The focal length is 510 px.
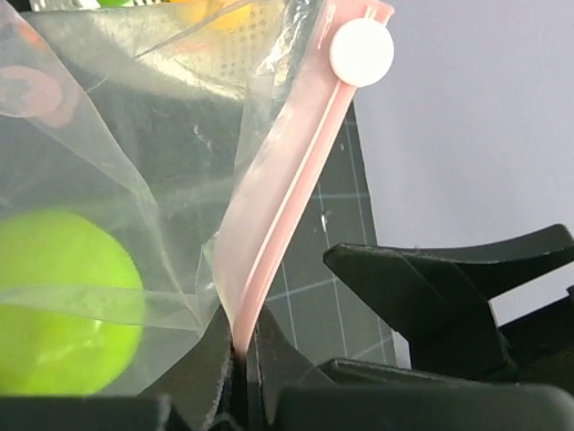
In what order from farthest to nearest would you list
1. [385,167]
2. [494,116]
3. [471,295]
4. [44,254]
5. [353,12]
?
[385,167]
[494,116]
[471,295]
[44,254]
[353,12]

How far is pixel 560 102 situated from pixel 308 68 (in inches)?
26.38

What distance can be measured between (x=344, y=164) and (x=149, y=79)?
513 mm

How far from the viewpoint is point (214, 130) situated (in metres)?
0.240

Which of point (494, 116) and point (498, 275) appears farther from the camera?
point (494, 116)

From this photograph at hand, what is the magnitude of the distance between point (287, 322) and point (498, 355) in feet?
1.117

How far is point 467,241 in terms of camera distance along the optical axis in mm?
752

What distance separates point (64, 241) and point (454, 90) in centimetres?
65.6

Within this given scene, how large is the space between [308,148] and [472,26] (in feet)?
2.345

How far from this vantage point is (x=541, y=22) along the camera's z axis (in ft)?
2.262

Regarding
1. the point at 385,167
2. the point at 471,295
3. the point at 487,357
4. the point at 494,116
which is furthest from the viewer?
the point at 385,167

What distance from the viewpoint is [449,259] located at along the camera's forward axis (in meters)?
0.264

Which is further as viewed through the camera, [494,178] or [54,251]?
[494,178]

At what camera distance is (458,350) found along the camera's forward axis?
0.262 metres

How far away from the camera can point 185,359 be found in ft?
0.319

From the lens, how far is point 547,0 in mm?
685

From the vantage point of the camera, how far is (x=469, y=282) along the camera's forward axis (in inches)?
10.43

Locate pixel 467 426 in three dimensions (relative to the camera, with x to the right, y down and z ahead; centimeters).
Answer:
(1.2, 1.4, 3.3)

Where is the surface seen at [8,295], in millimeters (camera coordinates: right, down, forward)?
(-129, 37, 223)

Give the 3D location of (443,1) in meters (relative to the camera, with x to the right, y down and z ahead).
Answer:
(0.223, -0.305, 0.759)

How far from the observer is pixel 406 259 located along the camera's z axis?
0.856 feet

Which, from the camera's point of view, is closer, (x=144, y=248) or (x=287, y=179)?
(x=287, y=179)

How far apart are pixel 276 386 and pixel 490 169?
715 millimetres
